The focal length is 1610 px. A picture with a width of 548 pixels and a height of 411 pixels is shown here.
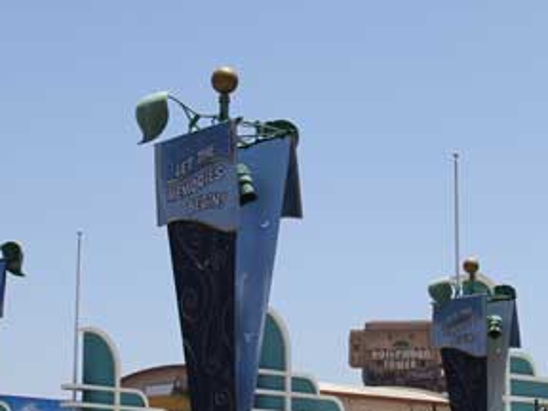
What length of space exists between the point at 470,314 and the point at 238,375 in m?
8.57

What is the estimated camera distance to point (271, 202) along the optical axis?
16.0 m

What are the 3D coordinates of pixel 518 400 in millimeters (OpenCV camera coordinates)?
(4840, 3864, 31658)

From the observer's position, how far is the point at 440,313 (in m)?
23.9

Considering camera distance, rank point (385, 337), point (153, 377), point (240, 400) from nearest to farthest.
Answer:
1. point (240, 400)
2. point (153, 377)
3. point (385, 337)

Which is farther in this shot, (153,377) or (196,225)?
(153,377)

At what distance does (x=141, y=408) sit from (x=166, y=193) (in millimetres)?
22207

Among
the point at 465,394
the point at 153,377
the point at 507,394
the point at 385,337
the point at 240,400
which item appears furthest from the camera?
the point at 385,337

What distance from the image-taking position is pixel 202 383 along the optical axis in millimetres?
15729

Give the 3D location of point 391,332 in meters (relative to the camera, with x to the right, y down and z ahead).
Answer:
(5.57, 6.03, 76.40)

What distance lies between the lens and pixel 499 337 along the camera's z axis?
23.3m

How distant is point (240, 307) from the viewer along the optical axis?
51.2ft

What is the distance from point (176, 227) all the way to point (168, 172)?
0.58 metres

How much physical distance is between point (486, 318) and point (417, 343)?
5286 centimetres

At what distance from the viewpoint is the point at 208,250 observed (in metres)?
15.8

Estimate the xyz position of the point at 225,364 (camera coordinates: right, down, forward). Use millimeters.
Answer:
(-467, 1533, 15553)

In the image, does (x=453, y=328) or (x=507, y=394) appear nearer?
(x=453, y=328)

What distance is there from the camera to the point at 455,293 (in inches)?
1017

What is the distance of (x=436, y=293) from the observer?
79.2ft

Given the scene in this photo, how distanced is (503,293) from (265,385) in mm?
10372

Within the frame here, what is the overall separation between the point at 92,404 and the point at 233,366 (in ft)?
69.9

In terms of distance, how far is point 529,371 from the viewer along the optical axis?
109 ft

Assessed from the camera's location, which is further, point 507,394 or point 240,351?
point 507,394
